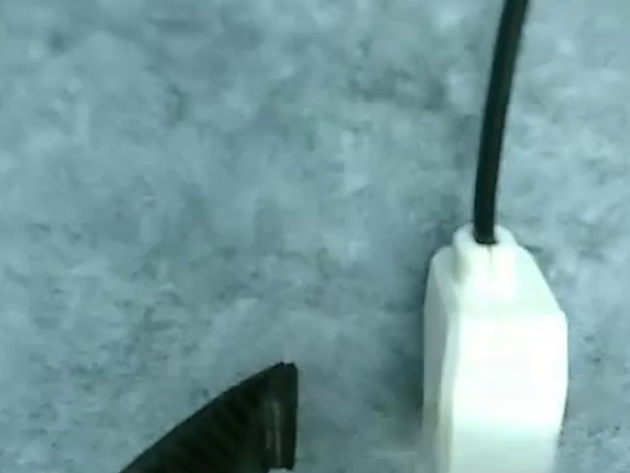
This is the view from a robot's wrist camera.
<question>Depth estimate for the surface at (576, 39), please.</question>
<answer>9.5 centimetres</answer>
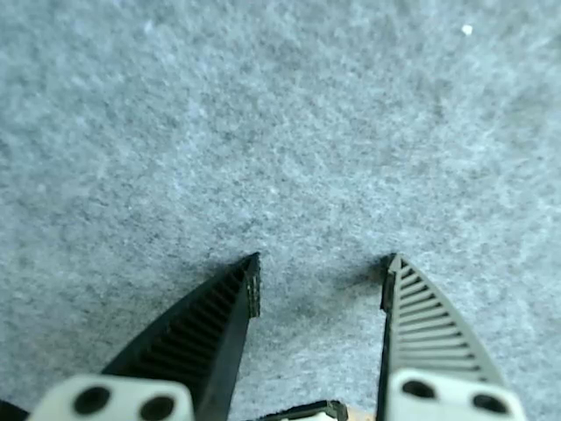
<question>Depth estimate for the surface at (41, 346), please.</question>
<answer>16.7 centimetres</answer>
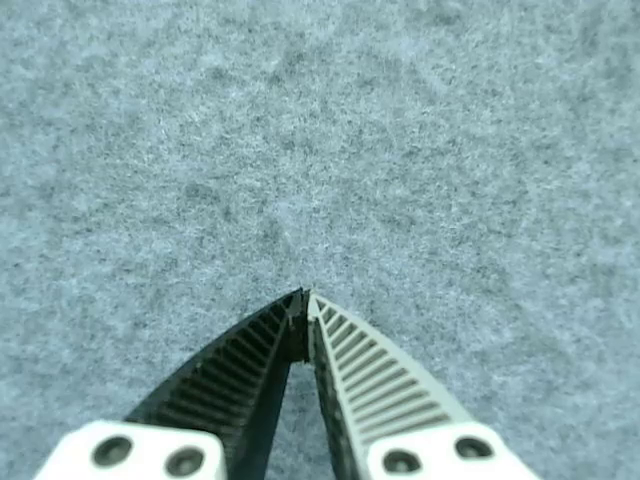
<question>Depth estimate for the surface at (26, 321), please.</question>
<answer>13.1 centimetres</answer>
